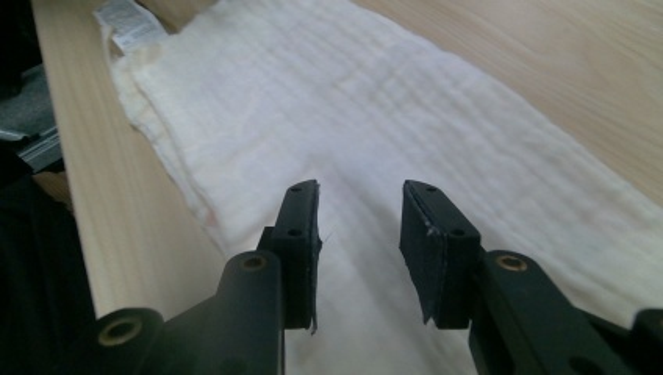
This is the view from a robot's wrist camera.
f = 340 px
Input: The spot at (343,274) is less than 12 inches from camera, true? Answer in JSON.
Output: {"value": true}
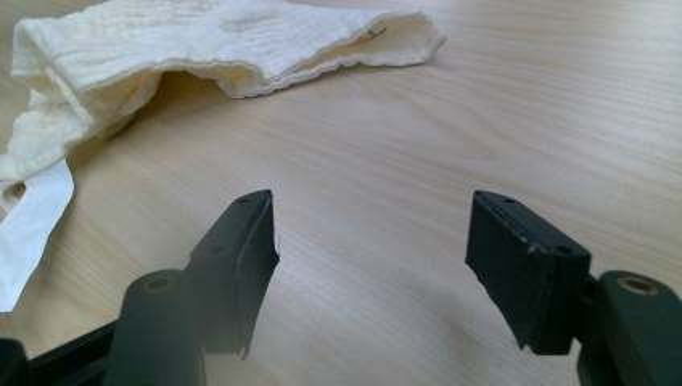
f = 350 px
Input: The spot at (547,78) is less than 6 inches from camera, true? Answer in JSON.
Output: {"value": false}
